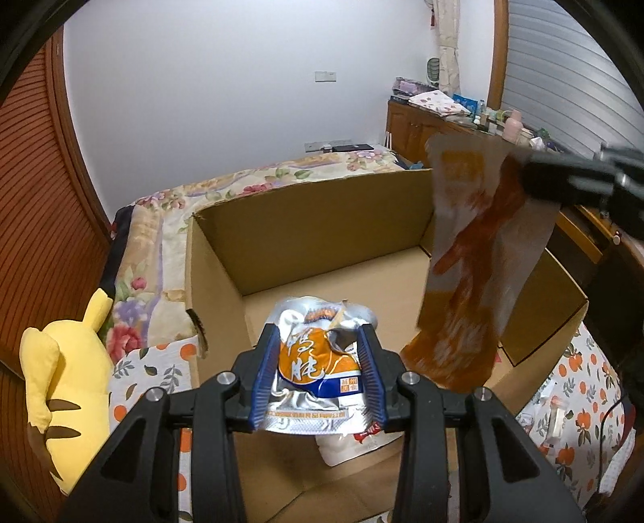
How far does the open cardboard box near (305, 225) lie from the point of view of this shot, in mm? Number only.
248
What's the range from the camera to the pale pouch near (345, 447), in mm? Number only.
160
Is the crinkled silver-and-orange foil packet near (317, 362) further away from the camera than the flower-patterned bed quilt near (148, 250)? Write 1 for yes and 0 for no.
0
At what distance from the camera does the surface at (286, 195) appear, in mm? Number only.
219
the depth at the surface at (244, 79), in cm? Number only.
128.4
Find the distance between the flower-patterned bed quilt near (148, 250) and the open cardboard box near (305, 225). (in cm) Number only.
64.7
